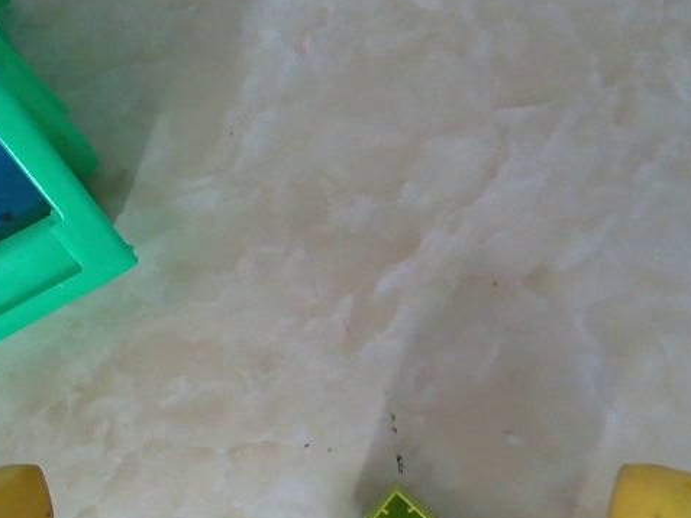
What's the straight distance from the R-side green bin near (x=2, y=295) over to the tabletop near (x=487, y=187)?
Around 17.5 cm, point to point.

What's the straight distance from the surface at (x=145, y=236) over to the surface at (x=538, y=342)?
Around 15.4 cm, point to point.

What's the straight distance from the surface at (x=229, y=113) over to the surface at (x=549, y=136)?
Around 12.7 cm, point to point.

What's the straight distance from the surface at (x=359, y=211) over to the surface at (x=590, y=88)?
Around 10.4 cm, point to point.

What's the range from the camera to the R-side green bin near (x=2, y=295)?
Around 17.8 cm.

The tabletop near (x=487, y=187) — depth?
The camera is 22.1 cm from the tabletop near (x=487, y=187).

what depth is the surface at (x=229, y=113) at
The depth is 23.2 cm.

